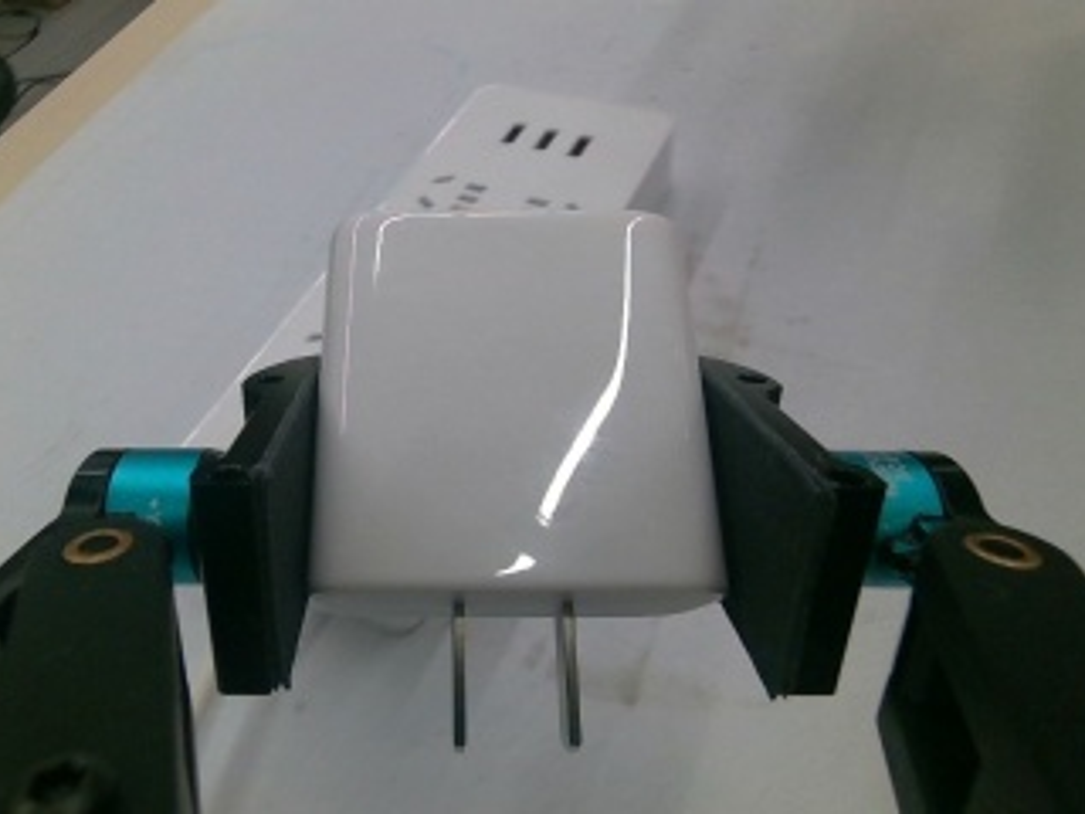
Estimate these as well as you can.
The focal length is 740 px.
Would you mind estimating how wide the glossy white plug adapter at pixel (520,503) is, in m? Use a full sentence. The estimated width of the glossy white plug adapter at pixel (520,503) is 0.053 meters.
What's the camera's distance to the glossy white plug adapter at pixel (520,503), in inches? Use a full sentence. Relative to the camera, the glossy white plug adapter at pixel (520,503) sits at a depth of 3.8 inches.
